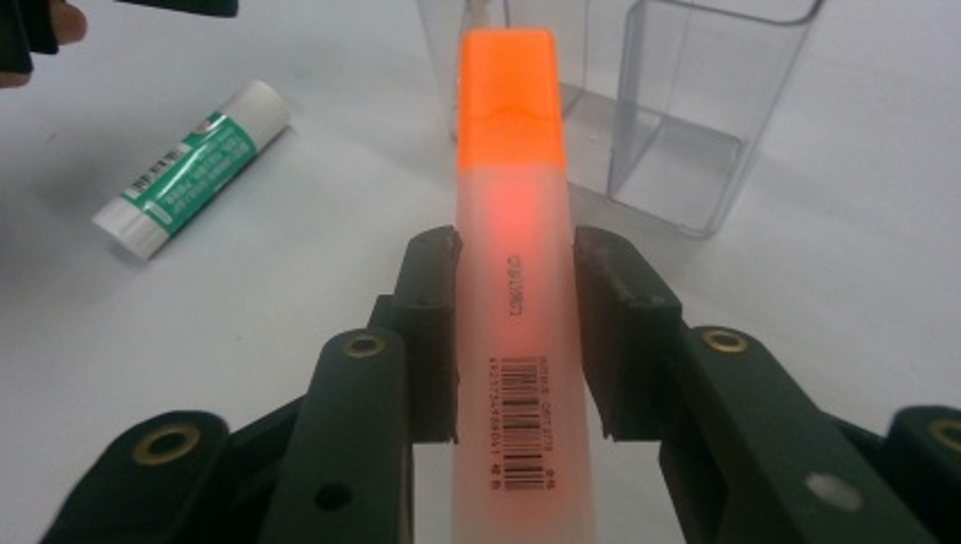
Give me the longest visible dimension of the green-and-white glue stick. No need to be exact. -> About 0.10 m.
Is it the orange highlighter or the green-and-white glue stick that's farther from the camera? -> the green-and-white glue stick
